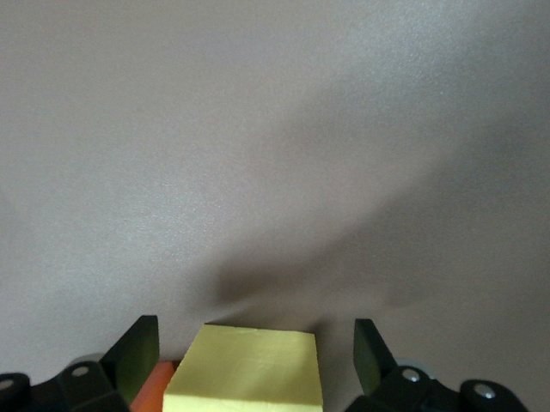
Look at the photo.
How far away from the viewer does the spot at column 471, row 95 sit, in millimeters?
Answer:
165mm.
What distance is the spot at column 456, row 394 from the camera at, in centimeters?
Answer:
10.3cm.
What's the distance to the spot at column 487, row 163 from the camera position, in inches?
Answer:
6.7in.
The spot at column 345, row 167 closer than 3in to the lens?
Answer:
Nope.
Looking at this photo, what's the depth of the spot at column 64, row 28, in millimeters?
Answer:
174mm.
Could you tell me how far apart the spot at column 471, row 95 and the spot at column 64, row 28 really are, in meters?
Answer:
0.213m.
